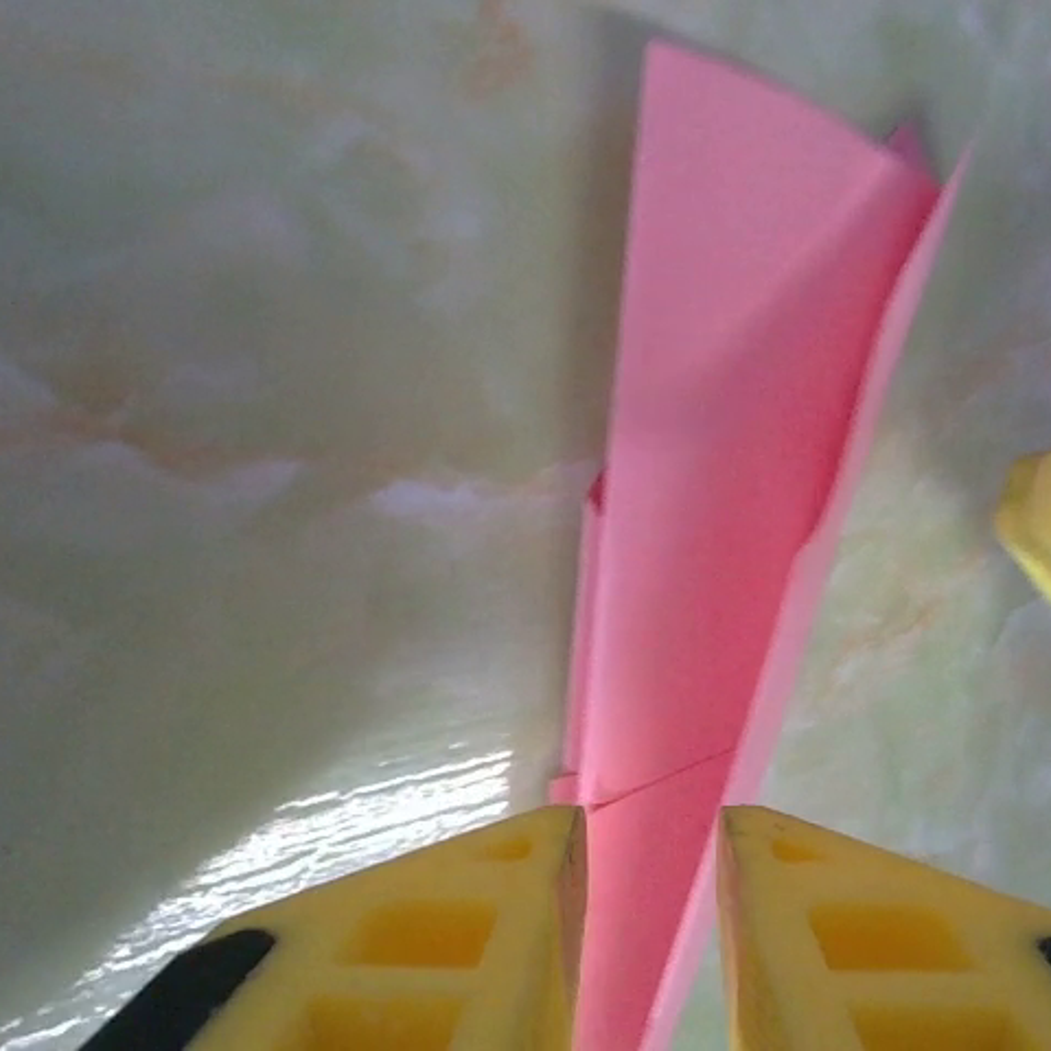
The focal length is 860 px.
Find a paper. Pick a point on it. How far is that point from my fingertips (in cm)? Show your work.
Where the fingertips would meet: pixel (651, 794), depth ≈ 9.5 cm
Paper: pixel (784, 235), depth ≈ 14.2 cm
Forward = object depth − fingertip depth = 14.2 − 9.5 = 4.7 cm
Right of the fingertips ≈ 2.3 cm
Down from the fingertips ≈ -7.8 cm
Total distance = √(forward² + right² + down²) = √(4.7² + 2.3² + (-7.8)²) = 9.4 cm
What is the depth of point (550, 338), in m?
0.117
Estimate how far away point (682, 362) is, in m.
0.132
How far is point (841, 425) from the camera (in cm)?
15.6
